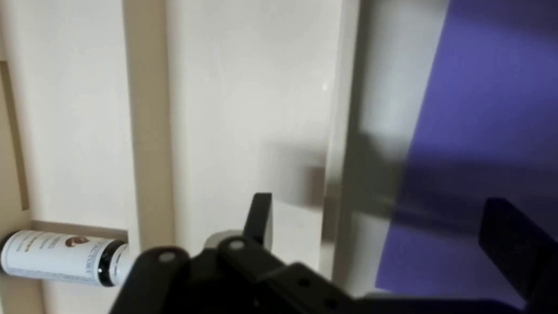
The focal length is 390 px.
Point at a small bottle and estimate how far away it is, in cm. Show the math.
Position in the image: (40, 255)
Endpoints: (62, 281), (68, 234)
Apparent span = sqrt((68 - 62)^2 + (281 - 234)^2) = 47 px
Physical span: about 2.4 cm
Distance from the camera = focal length * physical span / apparent span = 390 * 2.4 / 47 = 19.9 cm
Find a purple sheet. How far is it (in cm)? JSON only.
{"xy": [530, 135], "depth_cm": 16.2}
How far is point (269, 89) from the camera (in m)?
0.18
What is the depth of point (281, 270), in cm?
9.7
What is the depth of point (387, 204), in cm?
18.3
